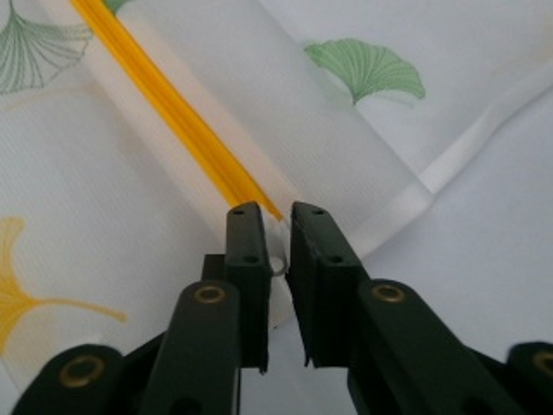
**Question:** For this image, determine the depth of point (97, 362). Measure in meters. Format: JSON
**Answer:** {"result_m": 0.055}

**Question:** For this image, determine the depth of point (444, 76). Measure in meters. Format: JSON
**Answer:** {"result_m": 0.179}

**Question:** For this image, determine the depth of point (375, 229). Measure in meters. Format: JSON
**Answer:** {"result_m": 0.125}

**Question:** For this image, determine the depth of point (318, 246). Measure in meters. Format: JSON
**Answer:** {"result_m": 0.081}

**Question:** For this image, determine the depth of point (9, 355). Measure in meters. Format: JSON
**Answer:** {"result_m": 0.091}

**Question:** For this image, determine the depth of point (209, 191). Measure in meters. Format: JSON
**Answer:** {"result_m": 0.118}

